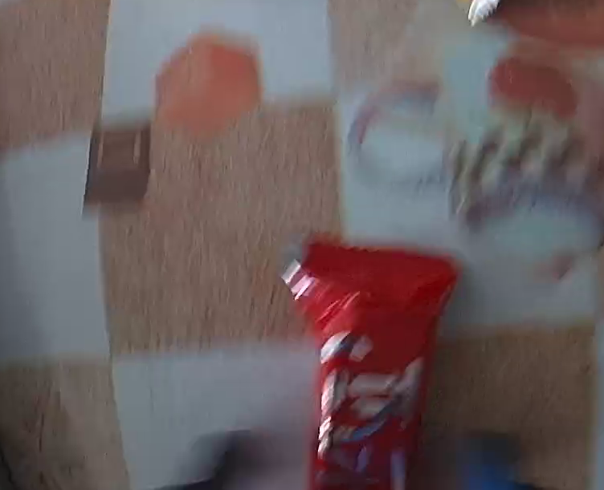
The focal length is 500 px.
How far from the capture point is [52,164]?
0.135m

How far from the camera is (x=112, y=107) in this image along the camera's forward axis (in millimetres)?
134

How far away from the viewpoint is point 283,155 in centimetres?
12.8

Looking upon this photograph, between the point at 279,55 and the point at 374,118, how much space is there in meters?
0.032

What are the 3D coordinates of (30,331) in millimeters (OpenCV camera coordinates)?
(-83, 23, 132)

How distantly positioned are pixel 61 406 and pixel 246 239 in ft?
0.247

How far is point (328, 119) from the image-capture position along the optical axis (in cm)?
12.7

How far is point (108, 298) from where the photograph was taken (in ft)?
0.427

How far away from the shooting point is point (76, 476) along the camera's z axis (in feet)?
0.420

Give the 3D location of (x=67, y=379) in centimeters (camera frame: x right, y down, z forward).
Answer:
(-7.0, 3.7, 13.0)

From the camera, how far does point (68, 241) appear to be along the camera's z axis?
133 millimetres

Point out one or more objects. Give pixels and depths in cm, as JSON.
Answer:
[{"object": "red snack bar", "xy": [363, 414], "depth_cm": 10.5}]

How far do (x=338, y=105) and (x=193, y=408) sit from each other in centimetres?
8.9

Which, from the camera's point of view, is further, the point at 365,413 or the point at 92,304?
the point at 92,304

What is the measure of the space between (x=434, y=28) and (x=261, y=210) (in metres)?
0.070

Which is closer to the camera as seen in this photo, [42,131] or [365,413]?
[365,413]

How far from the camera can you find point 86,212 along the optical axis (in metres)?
0.133
